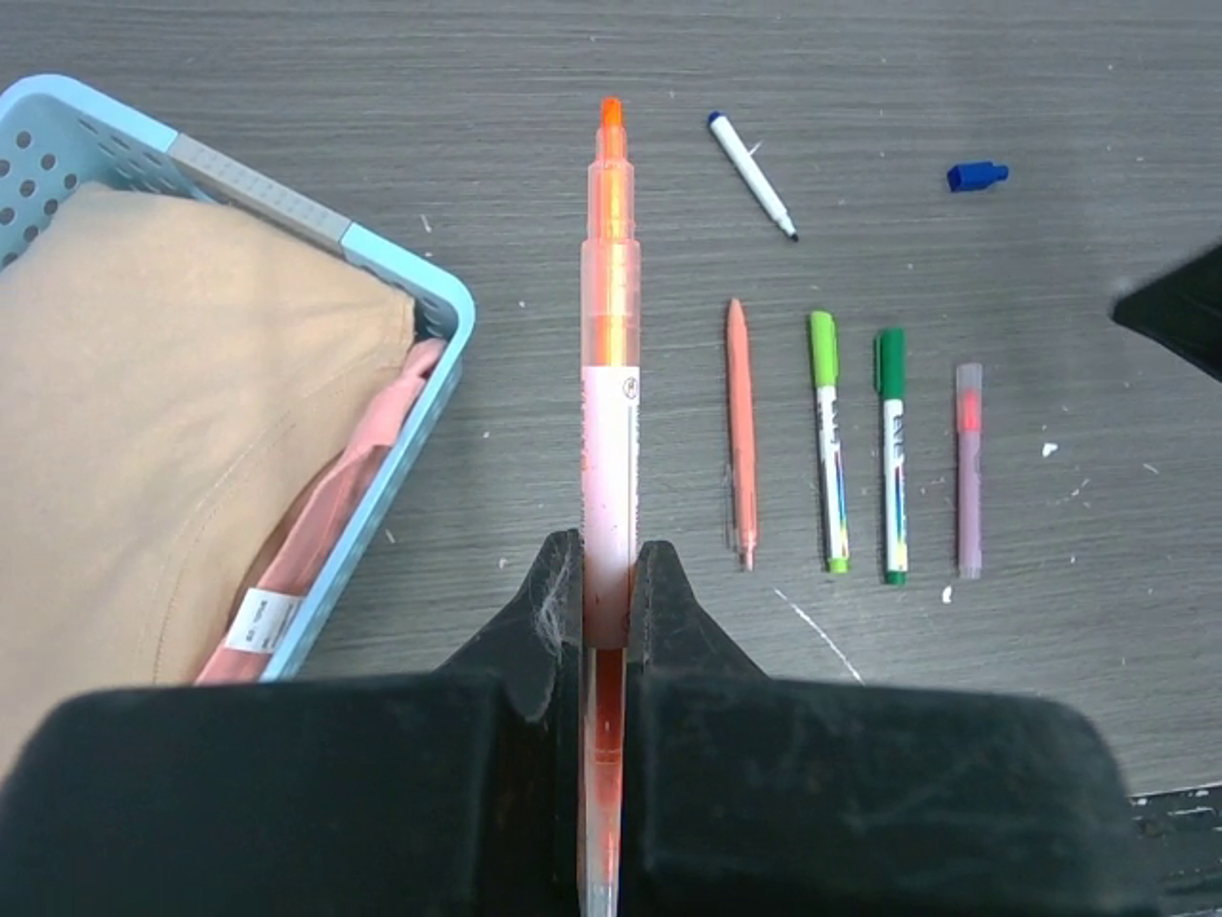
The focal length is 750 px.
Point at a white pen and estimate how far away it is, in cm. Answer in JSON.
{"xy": [718, 123], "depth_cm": 42.1}
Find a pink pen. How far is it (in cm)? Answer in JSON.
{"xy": [969, 377], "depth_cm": 41.6}
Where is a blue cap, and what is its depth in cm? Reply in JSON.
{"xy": [969, 176], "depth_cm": 43.4}
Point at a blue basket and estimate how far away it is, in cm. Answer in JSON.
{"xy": [65, 134], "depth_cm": 31.5}
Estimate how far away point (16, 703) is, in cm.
26.7
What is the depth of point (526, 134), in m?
0.413
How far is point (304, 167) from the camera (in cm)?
39.4
